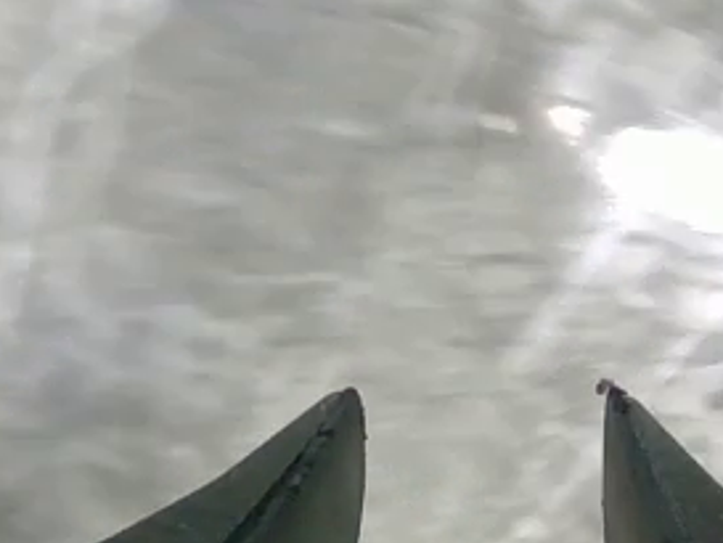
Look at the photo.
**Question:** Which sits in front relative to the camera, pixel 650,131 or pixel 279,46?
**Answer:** pixel 650,131

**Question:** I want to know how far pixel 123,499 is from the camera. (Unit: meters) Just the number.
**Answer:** 0.385

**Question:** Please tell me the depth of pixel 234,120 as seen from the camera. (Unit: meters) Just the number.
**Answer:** 0.292

